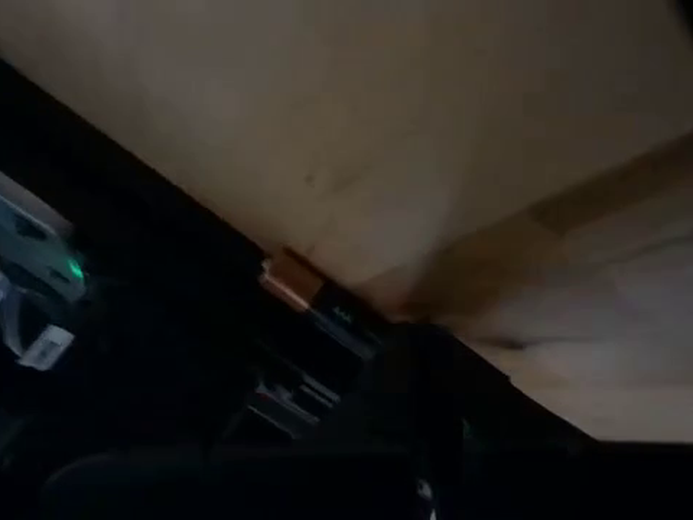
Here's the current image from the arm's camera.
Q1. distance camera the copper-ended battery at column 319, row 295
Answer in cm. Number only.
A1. 10.0

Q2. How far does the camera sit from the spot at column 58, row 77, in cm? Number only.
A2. 9.0

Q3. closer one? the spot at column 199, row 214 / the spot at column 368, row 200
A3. spot at column 368, row 200

